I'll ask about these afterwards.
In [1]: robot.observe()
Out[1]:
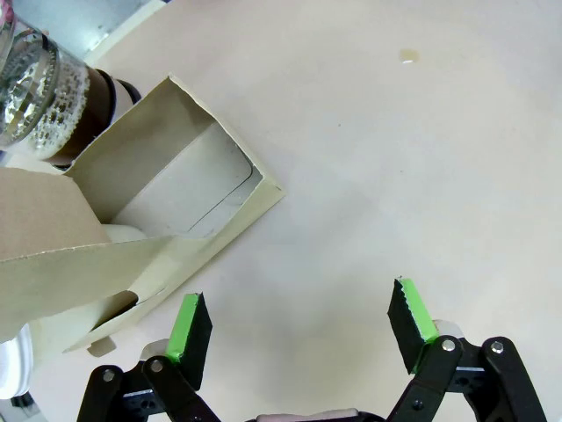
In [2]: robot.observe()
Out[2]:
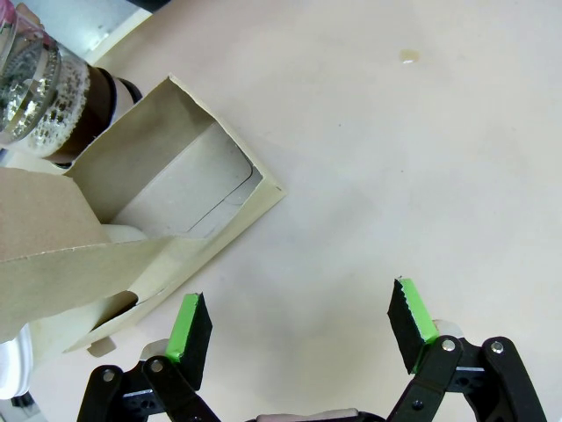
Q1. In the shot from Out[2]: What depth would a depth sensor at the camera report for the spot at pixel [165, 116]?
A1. As far as I can tell, the spot at pixel [165, 116] is 0.194 m from the camera.

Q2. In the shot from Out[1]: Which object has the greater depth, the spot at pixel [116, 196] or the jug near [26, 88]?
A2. Checking the spot at pixel [116, 196] against the jug near [26, 88], the farther from the camera turns out to be the spot at pixel [116, 196].

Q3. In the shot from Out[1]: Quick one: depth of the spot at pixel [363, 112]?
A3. The spot at pixel [363, 112] sits 0.238 m from the camera.

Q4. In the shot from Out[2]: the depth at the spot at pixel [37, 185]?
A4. The camera depth at the spot at pixel [37, 185] is 0.125 m.

